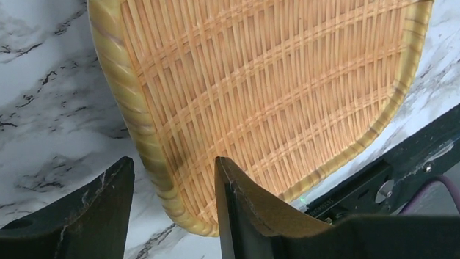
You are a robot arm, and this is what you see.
In the photo, the marble at (1, 130) appears, relative to the woven tray at (258, 38), more to the left.
Looking at the image, the woven tray at (258, 38) is positioned relative to the marble at (1, 130) in this vertical direction: up.
